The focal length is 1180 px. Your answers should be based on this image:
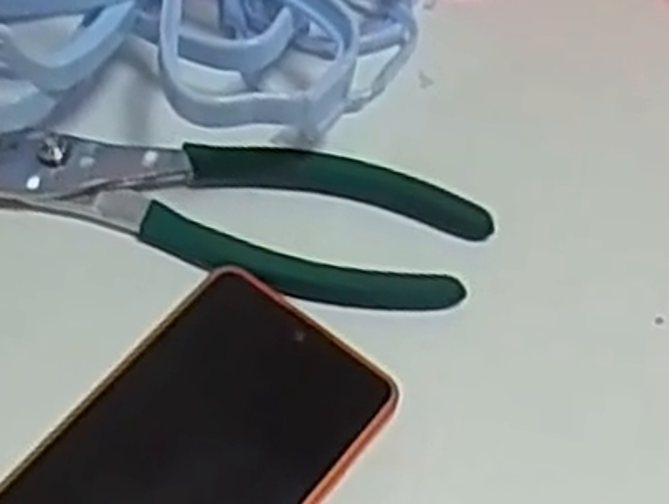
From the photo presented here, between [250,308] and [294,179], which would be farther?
[294,179]

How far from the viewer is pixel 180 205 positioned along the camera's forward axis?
0.417 m

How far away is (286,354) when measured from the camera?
381mm

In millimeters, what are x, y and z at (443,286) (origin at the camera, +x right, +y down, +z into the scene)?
(38, 12, 409)

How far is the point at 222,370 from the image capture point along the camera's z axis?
0.377 m

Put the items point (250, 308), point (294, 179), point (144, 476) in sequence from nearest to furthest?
1. point (144, 476)
2. point (250, 308)
3. point (294, 179)

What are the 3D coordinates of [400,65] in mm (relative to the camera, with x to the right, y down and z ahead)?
(26, -73, 466)

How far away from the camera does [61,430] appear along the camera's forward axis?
366mm

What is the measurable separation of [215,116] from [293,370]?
0.088m

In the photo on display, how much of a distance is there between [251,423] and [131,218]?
0.307ft

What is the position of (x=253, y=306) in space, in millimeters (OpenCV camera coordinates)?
(-27, 18, 389)

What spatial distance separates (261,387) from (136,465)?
0.047 m

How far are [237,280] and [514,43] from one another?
16.2 centimetres

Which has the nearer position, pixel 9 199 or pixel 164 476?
pixel 164 476

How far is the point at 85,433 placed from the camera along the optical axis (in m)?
0.364

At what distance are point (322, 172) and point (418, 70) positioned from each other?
7.1 centimetres

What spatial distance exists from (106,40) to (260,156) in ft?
0.223

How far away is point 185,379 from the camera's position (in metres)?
0.375

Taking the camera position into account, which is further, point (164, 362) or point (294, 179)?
point (294, 179)

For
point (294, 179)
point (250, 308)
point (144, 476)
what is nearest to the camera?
point (144, 476)

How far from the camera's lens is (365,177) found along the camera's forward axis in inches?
16.78

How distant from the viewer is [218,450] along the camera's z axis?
0.363 m

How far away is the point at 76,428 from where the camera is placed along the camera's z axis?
36.6 centimetres
